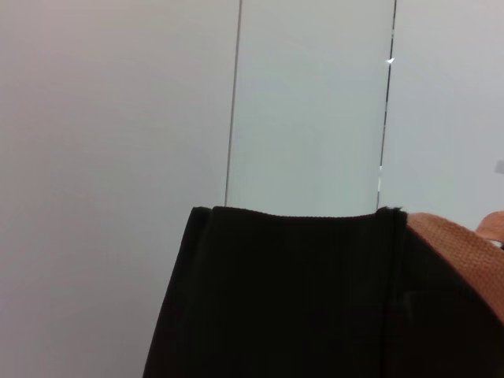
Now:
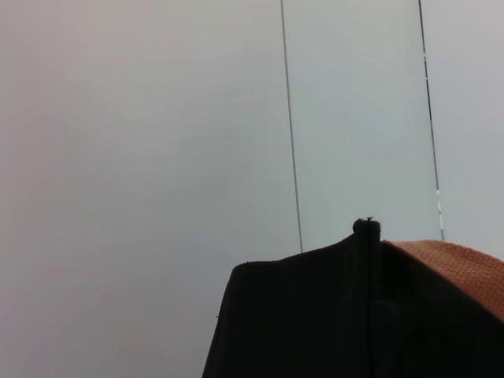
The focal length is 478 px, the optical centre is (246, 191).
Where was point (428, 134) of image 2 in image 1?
[384, 91]
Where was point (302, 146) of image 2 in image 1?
[246, 66]
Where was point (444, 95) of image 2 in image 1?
[406, 52]
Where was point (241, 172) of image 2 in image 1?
[169, 75]
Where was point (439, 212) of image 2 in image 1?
[380, 173]
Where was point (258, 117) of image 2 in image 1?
[199, 18]
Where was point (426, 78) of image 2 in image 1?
[392, 31]
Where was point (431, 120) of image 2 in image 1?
[389, 77]
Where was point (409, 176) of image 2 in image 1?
[356, 128]
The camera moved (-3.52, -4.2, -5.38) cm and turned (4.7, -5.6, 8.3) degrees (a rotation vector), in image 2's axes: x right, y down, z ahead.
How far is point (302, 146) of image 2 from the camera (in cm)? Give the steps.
Same point in image 1: (246, 66)
Lens distortion: small
Corrected for the turn = (246, 66) rotated by (-4.7, 5.6, -8.3) degrees = (277, 105)
Parallax in y = 105 - 146 = -41 px
Pixels from centre = 105 - 191 = -86 px
Depth = (focal length * move down - pixels from centre * move ahead) / parallax = (478 * (-4.2) - (-86) * (-5.38)) / (-41) = (-2007.6 - 462.68) / (-41) = -2470.28 / (-41) = 60.3 cm
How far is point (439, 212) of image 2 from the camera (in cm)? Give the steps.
Same point in image 1: (380, 173)
Lens distortion: small
Corrected for the turn = (380, 173) rotated by (-4.7, 5.6, -8.3) degrees = (430, 189)
Parallax in y = 189 - 212 = -23 px
Pixels from centre = 189 - 191 = -2 px
Depth = (focal length * move down - pixels from centre * move ahead) / parallax = (478 * (-4.2) - (-2) * (-5.38)) / (-23) = (-2007.6 - 10.76) / (-23) = -2018.36 / (-23) = 87.8 cm
